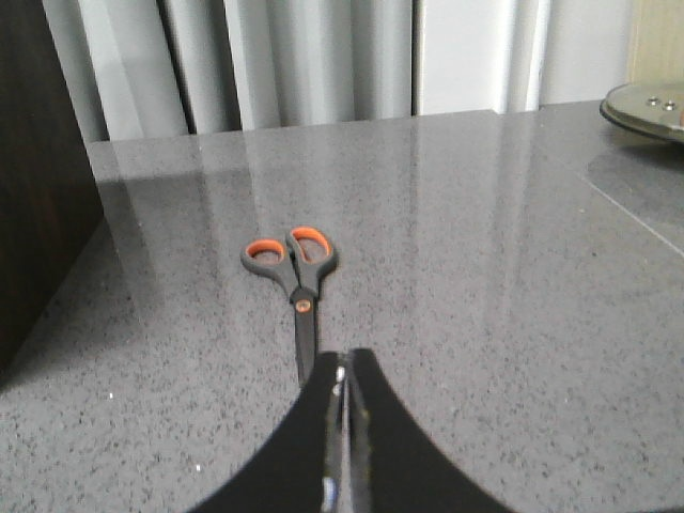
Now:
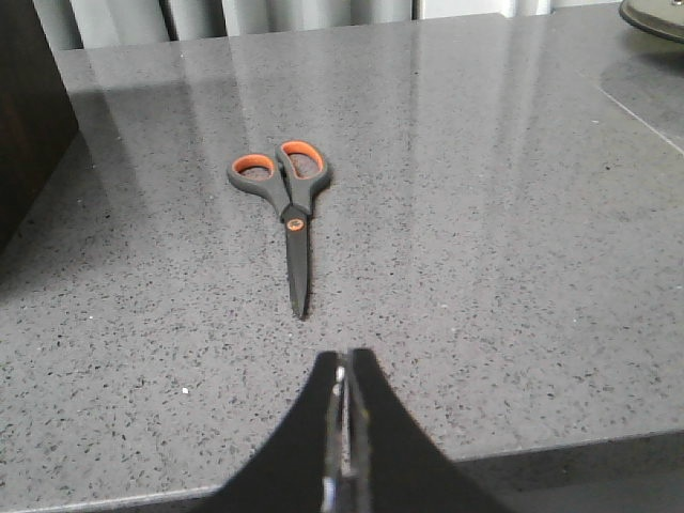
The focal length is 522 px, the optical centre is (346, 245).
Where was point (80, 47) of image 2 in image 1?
[106, 139]
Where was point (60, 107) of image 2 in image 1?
[89, 197]
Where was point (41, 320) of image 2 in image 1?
[64, 397]
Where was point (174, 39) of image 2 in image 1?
[193, 132]
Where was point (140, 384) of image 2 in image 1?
[156, 461]
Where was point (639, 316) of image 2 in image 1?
[627, 397]
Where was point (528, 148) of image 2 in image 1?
[519, 234]
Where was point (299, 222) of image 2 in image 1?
[307, 304]
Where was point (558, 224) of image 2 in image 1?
[549, 308]
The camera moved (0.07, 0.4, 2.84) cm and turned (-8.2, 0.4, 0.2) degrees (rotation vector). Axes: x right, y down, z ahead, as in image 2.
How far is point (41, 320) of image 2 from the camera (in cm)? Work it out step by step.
Same point in image 1: (64, 397)
Lens distortion: small
Corrected for the turn = (64, 397) rotated by (8.2, -0.4, -0.2) degrees = (68, 320)
Shift in x = 68 - 41 = 27 px
Pixels from centre = 68 - 346 = -278 px
Depth = (focal length * move right - pixels from centre * move ahead) / shift = (522 * 0.07 - (-278) * 2.84) / 27 = (36.54 - (-789.52)) / 27 = 826.06 / 27 = 30.6 cm
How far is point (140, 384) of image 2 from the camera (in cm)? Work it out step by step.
Same point in image 1: (156, 461)
Lens distortion: small
Corrected for the turn = (156, 461) rotated by (8.2, -0.4, -0.2) degrees = (161, 379)
Shift in x = 161 - 140 = 21 px
Pixels from centre = 161 - 346 = -185 px
Depth = (focal length * move right - pixels from centre * move ahead) / shift = (522 * 0.07 - (-185) * 2.84) / 21 = (36.54 - (-525.4)) / 21 = 561.94 / 21 = 26.8 cm
